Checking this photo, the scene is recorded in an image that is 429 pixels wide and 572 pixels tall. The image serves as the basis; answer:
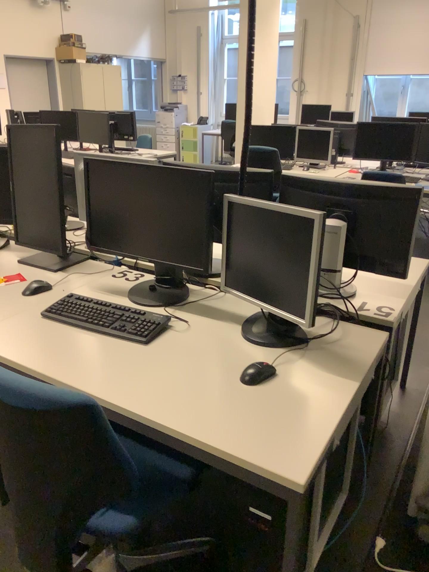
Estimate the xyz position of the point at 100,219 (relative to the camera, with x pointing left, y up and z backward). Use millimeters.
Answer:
(443, 238, -1859)

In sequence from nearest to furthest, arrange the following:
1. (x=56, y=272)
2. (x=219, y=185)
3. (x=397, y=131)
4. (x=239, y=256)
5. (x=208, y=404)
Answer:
(x=208, y=404), (x=239, y=256), (x=219, y=185), (x=56, y=272), (x=397, y=131)

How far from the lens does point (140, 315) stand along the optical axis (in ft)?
5.57

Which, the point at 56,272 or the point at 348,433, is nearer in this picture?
the point at 348,433

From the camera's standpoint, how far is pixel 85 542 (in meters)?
1.25

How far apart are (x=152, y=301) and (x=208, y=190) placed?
492 mm

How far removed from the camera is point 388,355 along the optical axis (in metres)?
1.75

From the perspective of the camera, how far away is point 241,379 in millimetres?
1327

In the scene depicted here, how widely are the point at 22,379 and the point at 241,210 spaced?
2.79 feet

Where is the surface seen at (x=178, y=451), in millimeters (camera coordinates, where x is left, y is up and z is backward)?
(100, -493, -1362)

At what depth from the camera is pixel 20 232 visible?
2.31 m

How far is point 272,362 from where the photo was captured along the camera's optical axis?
1446 mm

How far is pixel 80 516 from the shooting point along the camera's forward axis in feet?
3.77

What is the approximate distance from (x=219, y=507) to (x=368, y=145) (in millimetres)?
3841

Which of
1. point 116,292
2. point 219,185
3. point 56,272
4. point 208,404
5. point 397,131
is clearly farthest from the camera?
point 397,131

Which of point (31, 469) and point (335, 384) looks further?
point (335, 384)

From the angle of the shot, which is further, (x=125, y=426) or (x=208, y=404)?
(x=125, y=426)

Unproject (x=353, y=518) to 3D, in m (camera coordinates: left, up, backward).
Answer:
(-0.52, -0.89, -1.78)

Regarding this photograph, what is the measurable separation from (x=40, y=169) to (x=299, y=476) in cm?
169

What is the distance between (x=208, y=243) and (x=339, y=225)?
509 mm

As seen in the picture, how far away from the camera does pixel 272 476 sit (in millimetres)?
1044

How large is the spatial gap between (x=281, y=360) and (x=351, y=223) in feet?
2.29

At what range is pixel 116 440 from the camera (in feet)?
3.41
